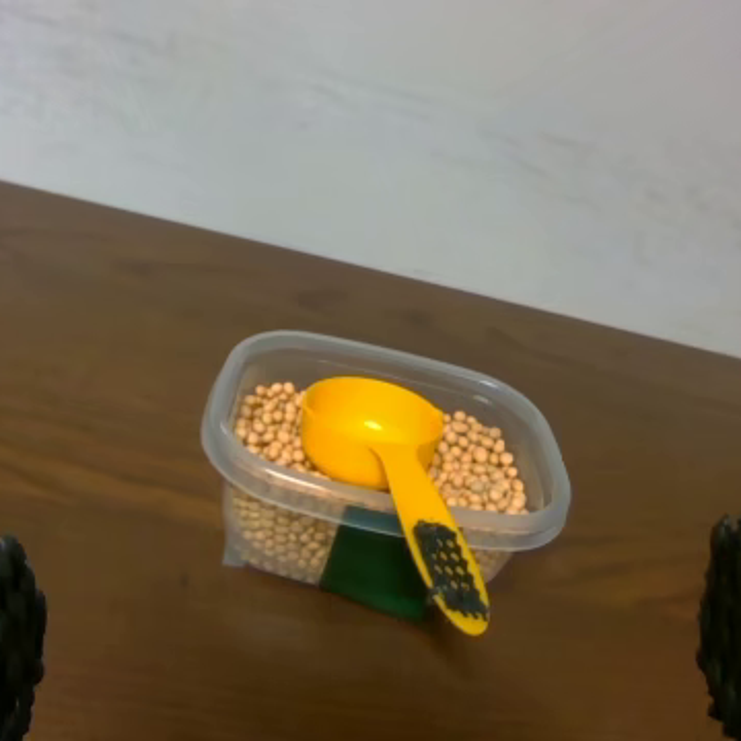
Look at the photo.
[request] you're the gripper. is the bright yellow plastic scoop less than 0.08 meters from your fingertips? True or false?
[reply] false
